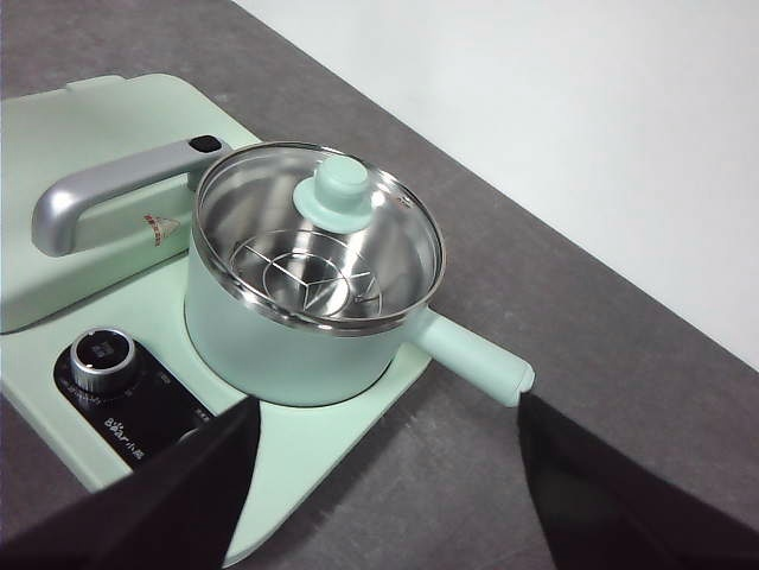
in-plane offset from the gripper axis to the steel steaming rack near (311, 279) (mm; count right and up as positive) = [-56, -63]
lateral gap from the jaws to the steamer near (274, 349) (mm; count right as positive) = -64
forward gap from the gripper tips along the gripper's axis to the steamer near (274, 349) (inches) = 6
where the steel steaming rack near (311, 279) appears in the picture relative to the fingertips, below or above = above
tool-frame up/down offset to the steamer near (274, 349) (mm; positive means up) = -69
